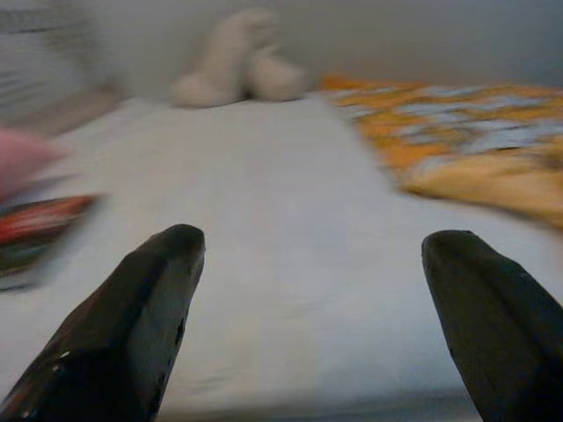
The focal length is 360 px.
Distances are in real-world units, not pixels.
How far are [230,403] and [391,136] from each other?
0.653m

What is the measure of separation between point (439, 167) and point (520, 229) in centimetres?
14.7

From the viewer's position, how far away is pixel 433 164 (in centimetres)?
61.6

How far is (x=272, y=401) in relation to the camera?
33.7 centimetres

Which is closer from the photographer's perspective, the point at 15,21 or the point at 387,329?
the point at 387,329

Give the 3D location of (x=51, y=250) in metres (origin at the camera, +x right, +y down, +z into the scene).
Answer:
(-0.291, 0.046, 0.448)

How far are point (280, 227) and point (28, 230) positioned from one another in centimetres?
34.6

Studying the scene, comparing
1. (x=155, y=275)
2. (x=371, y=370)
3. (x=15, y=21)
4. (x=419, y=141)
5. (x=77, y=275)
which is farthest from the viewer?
(x=15, y=21)

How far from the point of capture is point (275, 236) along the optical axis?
0.480m

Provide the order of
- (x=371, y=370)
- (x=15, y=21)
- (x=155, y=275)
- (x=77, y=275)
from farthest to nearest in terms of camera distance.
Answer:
1. (x=15, y=21)
2. (x=77, y=275)
3. (x=371, y=370)
4. (x=155, y=275)

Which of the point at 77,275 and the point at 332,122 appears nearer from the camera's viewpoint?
the point at 77,275

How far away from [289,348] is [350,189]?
0.314 m

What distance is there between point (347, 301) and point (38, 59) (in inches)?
43.83

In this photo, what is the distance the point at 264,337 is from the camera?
35.6 centimetres

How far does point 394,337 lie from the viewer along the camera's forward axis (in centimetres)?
35.2

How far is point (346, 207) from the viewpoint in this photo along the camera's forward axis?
539mm

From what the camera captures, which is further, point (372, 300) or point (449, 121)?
point (449, 121)

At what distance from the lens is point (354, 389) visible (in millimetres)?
338

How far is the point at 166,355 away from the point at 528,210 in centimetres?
50.9

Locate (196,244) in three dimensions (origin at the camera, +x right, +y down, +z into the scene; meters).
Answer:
(-0.024, 0.009, 0.100)

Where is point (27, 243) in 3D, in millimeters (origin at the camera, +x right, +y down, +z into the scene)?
(-333, 39, 464)

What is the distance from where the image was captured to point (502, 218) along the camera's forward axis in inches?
18.79

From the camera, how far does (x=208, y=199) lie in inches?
23.30
